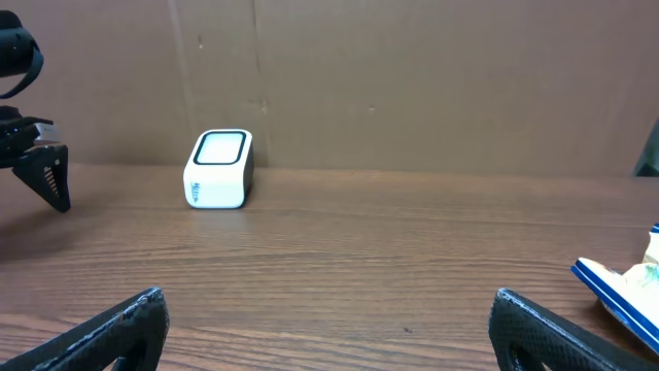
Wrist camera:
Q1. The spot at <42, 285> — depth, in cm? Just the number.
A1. 36.2

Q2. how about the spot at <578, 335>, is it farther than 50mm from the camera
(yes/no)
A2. yes

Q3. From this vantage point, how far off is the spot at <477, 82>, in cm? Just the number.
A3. 54.3

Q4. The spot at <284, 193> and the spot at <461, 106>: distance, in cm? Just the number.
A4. 33.1

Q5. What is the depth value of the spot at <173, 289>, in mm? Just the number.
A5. 355

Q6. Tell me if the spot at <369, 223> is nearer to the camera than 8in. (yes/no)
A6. no

